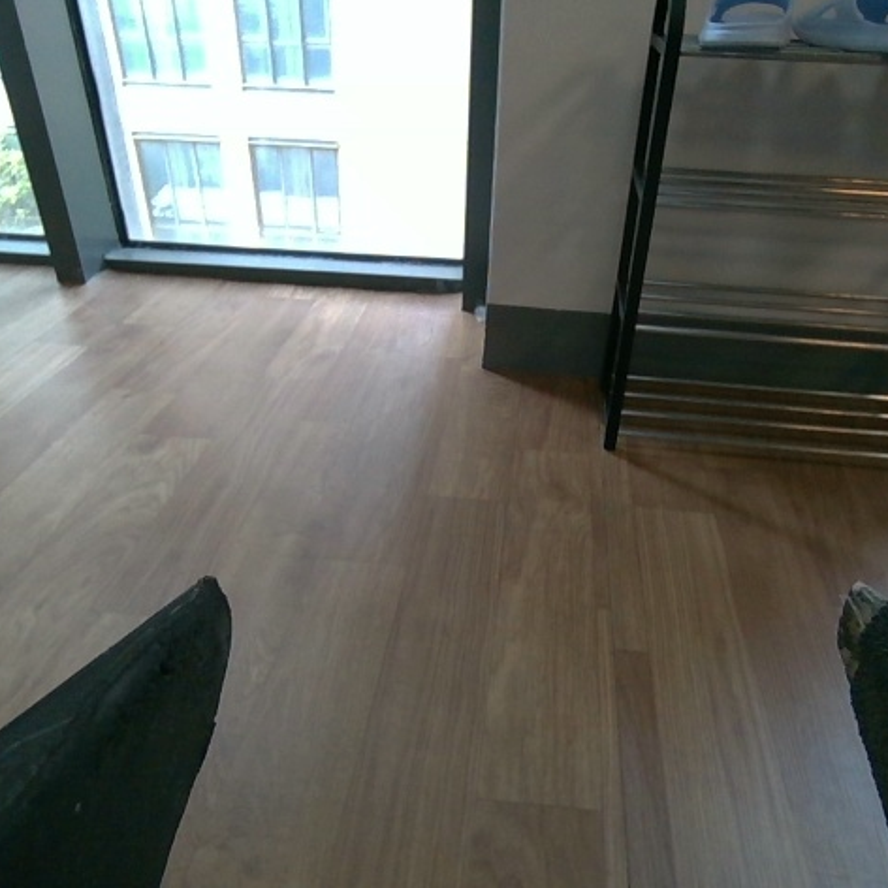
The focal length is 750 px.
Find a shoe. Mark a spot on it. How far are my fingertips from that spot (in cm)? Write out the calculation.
Where the fingertips would meet: at (525, 605), depth ≈ 10.2 cm
Shoe: at (734, 17), depth ≈ 81.8 cm
Forward = object depth − fingertip depth = 81.8 − 10.2 = 71.6 cm
Right of the fingertips ≈ 29.3 cm
Down from the fingertips ≈ -49.3 cm
Straight-line distance = √(forward² + right² + down²) = √(71.6² + 29.3² + (-49.3)²) = 91.7 cm
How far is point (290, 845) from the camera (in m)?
0.574
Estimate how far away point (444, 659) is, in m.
0.722
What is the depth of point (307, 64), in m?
1.599
